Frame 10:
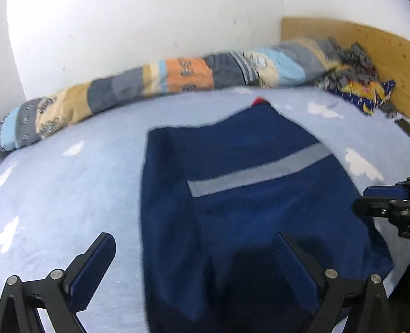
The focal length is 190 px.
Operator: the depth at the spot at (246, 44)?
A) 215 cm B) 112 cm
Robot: B
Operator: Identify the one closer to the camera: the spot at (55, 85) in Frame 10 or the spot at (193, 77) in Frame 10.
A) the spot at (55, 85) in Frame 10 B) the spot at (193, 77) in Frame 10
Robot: B
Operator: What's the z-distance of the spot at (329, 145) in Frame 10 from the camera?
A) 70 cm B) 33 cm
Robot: B
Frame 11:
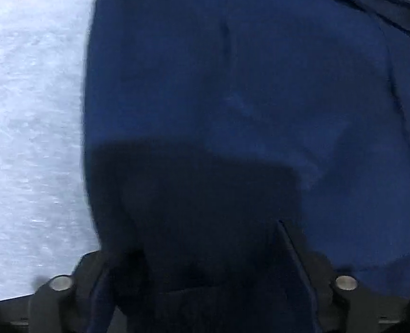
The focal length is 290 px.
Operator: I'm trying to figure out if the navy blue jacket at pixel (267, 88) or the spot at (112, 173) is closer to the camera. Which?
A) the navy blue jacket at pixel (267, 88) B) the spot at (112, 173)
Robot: B
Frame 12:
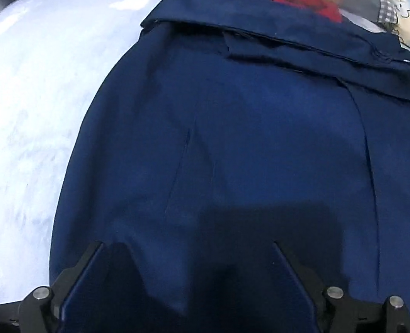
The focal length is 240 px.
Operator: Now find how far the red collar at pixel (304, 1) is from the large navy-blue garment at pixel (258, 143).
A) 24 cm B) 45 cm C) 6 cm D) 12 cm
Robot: B
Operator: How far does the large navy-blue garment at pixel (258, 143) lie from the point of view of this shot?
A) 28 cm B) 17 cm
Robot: B
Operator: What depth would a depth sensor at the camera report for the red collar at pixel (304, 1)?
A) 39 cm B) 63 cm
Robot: A
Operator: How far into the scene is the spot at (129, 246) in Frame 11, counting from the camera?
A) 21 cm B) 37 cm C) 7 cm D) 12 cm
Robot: D
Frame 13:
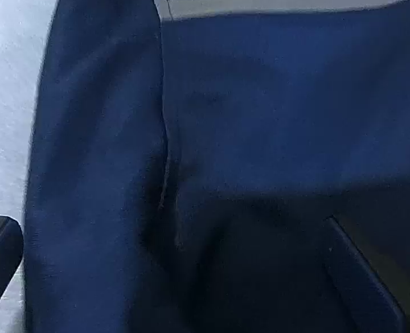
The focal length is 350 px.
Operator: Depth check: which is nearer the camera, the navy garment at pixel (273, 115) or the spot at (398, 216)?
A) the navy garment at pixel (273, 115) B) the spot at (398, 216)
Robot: B
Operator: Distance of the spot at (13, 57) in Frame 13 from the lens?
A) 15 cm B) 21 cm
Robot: B
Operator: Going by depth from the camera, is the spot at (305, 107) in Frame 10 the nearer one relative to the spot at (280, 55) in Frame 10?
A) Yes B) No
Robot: A
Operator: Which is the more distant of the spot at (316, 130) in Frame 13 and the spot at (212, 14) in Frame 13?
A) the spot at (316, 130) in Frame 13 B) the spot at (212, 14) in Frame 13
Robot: B
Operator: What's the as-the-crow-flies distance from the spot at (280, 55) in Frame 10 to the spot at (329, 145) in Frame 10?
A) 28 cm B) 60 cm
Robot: B
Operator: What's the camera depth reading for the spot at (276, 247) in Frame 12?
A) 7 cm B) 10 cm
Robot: B
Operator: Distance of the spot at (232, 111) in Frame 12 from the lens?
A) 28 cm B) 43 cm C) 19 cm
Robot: C
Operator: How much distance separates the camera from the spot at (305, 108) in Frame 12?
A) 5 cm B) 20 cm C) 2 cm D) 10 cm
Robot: B
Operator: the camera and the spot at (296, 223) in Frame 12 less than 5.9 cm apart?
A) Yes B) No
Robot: B
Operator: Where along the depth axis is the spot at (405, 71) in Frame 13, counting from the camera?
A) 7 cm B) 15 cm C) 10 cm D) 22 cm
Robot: B
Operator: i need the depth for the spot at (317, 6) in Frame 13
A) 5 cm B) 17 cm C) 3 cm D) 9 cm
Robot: B
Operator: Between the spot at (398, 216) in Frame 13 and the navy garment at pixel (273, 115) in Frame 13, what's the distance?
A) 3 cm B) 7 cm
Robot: B
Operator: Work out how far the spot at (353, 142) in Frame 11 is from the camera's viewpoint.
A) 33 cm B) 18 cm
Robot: B
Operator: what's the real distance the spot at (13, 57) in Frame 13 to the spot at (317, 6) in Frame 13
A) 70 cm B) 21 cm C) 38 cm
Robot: B
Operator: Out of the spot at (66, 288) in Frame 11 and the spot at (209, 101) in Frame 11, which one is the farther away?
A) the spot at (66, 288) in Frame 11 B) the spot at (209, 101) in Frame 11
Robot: B
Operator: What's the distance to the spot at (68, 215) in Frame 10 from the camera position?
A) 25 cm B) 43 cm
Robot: A
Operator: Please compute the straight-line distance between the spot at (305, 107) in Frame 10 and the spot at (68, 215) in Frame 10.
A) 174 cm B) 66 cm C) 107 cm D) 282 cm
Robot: B
